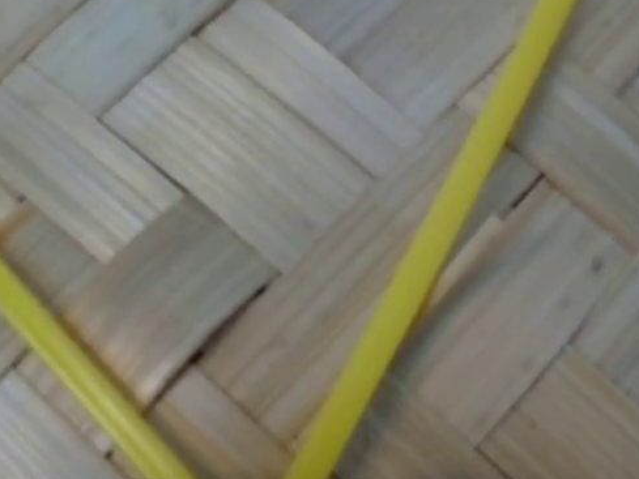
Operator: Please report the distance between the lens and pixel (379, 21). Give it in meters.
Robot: Around 0.160 meters.
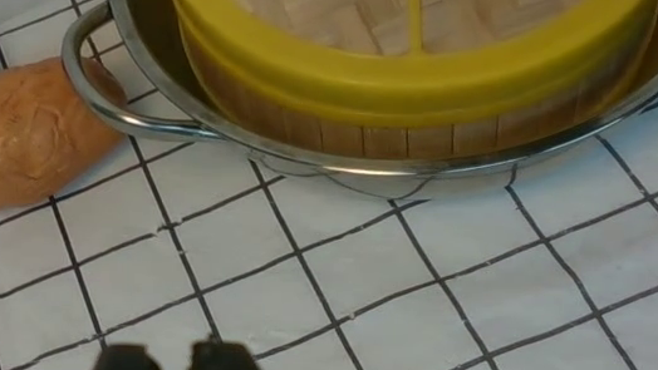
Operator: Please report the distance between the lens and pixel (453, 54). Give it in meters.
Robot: Around 0.441 meters.
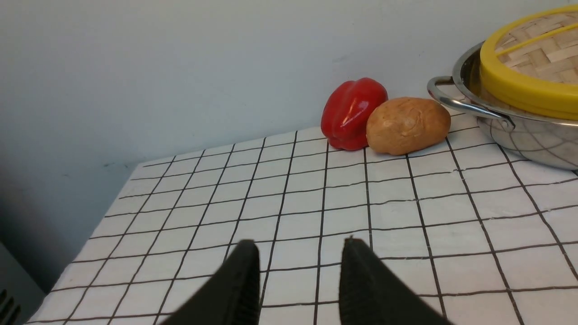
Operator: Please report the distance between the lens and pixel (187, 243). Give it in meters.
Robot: Around 0.422 meters.
